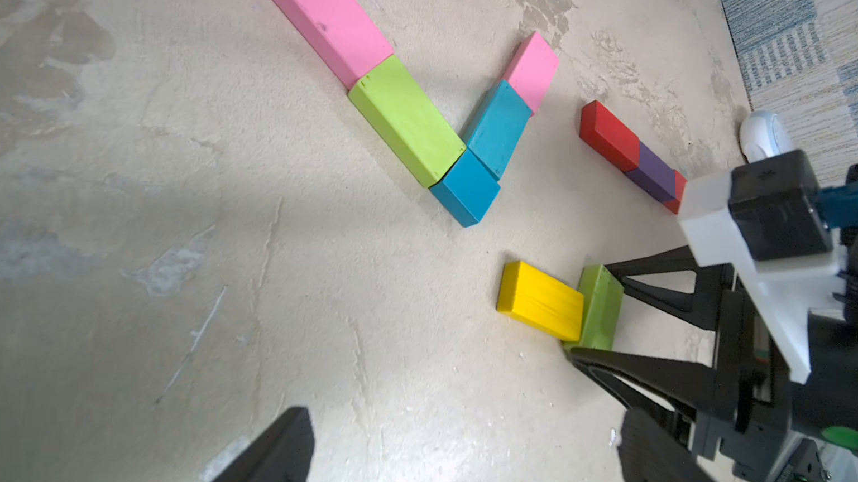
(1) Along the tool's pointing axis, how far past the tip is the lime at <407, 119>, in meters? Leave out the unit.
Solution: 0.126
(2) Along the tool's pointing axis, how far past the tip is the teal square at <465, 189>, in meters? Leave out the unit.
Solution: 0.124
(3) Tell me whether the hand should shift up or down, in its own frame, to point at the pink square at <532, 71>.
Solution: up
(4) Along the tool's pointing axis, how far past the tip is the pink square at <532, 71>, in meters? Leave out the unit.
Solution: 0.214
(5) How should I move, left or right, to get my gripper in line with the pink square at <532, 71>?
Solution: right
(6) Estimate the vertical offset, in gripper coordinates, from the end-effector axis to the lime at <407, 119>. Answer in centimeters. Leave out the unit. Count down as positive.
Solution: -4.4
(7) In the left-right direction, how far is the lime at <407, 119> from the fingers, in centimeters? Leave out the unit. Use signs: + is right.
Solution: -3.2
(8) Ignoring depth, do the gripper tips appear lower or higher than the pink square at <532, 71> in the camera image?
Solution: lower
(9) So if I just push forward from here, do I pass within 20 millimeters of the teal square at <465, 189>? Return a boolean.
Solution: true
